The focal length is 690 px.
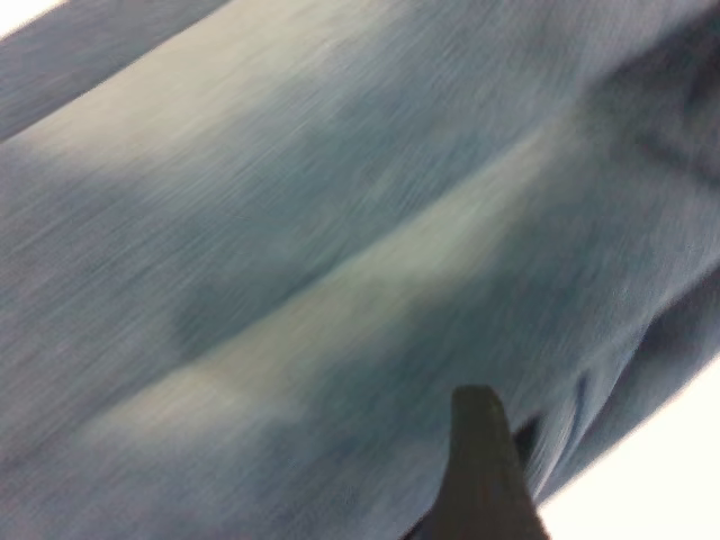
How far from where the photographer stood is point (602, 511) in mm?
181

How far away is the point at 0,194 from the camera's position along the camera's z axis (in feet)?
0.69

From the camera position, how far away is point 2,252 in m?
0.21

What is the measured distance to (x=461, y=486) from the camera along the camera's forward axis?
92 mm

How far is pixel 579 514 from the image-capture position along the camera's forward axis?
181mm

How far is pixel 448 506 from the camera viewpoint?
0.289ft

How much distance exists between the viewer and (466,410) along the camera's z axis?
4.51 inches

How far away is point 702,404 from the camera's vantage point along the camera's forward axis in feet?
0.62
